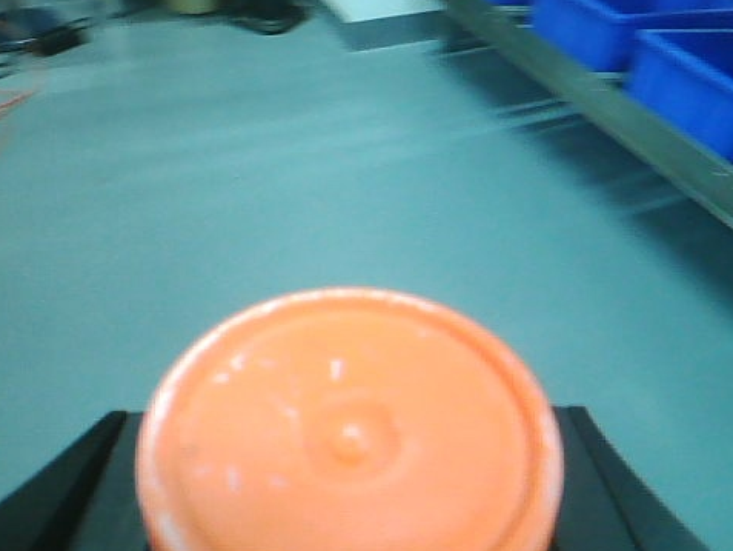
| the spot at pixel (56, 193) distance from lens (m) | 2.07 |
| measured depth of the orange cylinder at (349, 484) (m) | 0.09 |
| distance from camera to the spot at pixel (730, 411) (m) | 1.57 |
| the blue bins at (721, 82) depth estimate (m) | 1.56 |
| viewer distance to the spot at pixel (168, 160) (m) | 2.21 |
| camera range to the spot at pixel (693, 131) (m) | 1.67 |
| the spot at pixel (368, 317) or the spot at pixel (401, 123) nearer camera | spot at pixel (368, 317) |
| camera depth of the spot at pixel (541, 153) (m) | 2.28 |
